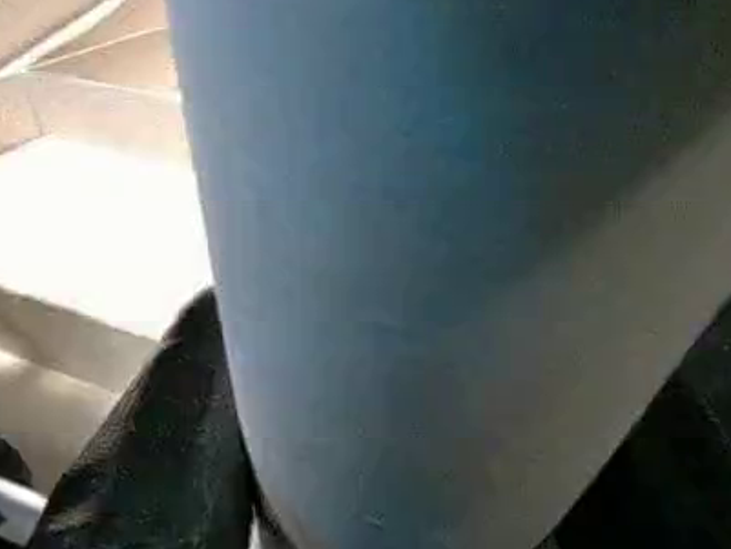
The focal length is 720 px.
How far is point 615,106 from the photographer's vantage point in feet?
0.131

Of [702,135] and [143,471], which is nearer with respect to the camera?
[702,135]

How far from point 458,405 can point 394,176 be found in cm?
2.2

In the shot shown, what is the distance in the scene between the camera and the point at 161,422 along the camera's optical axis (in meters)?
0.071

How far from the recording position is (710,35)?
3.8cm

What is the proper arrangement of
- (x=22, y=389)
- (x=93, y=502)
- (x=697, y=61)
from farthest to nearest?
(x=22, y=389), (x=93, y=502), (x=697, y=61)

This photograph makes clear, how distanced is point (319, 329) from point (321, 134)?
17mm

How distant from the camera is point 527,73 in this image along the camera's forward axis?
0.039 metres

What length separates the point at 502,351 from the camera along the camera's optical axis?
0.175 ft

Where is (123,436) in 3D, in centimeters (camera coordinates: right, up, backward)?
(-2.4, -1.6, -6.9)

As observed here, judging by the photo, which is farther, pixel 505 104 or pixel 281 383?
pixel 281 383

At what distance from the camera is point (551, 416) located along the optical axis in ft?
0.200

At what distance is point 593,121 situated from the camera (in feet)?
0.133

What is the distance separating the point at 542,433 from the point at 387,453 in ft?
0.044

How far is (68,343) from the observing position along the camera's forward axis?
238mm

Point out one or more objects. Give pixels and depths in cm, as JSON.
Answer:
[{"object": "leg", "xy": [449, 192], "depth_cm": 4.4}]

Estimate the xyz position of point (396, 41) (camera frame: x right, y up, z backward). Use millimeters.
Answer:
(2, 12, -38)

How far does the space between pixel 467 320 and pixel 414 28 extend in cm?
2.1
